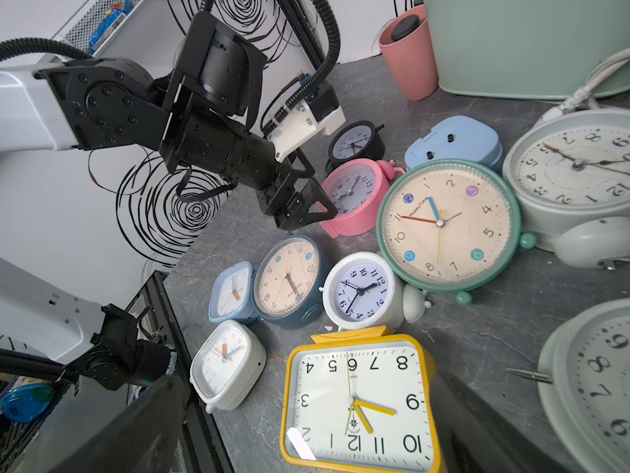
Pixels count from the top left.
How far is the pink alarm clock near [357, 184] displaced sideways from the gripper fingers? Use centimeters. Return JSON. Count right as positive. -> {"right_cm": 7.2}
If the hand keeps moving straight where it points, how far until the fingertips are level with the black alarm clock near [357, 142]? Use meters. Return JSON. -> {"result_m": 0.392}
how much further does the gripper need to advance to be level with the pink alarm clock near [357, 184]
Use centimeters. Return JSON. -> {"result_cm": 31.6}
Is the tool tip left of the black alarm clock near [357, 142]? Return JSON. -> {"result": true}
